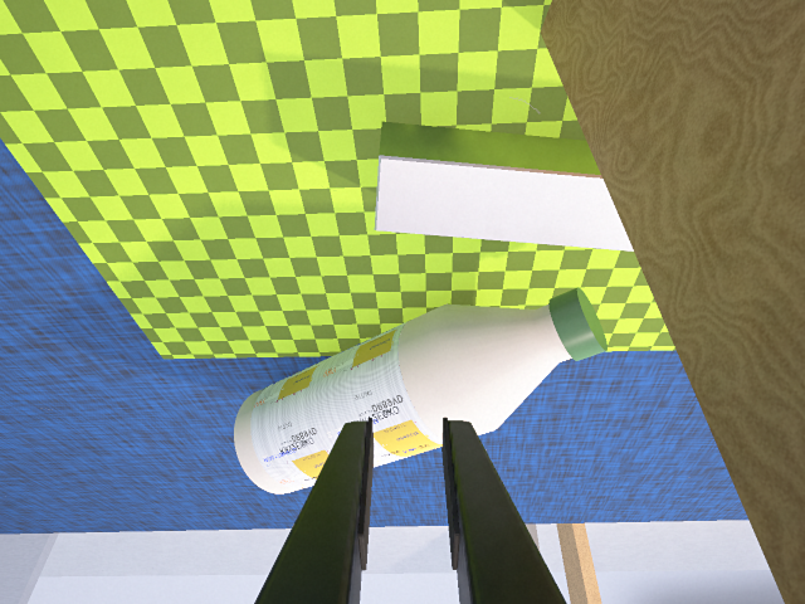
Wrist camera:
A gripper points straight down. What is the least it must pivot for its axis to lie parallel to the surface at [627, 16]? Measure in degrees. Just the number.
0

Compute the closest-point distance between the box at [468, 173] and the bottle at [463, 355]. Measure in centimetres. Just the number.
2.2

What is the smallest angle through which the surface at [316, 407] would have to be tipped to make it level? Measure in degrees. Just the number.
67

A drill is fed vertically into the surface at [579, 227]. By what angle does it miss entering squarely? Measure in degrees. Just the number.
0

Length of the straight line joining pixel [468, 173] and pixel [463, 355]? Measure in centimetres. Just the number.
8.2

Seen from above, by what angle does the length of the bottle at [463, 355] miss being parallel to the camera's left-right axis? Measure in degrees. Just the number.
37

